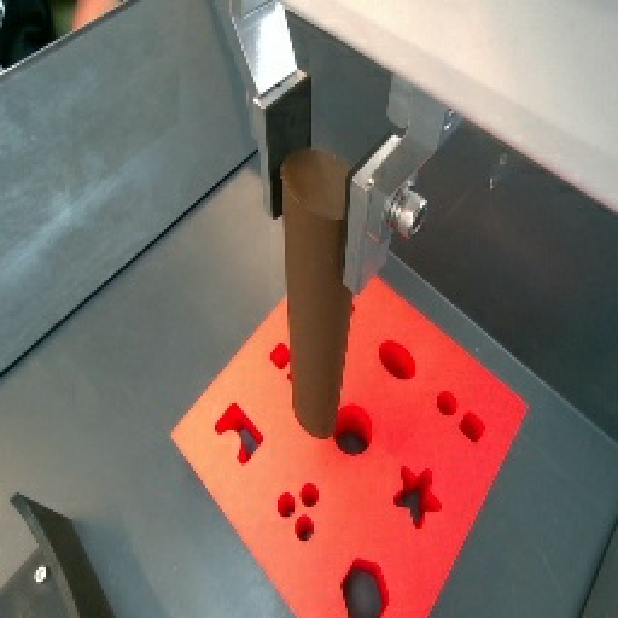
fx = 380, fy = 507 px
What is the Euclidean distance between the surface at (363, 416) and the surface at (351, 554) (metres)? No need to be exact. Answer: 0.09 m.
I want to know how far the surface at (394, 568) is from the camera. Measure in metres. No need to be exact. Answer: 0.28 m.
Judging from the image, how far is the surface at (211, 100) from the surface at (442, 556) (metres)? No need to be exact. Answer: 0.51 m.
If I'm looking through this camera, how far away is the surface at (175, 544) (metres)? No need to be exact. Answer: 0.35 m.
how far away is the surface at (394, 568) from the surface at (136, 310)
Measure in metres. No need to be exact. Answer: 0.36 m.
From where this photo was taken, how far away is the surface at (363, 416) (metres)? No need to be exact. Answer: 0.35 m.
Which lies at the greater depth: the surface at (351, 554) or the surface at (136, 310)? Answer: The surface at (136, 310).
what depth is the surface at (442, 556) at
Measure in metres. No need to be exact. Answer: 0.29 m.
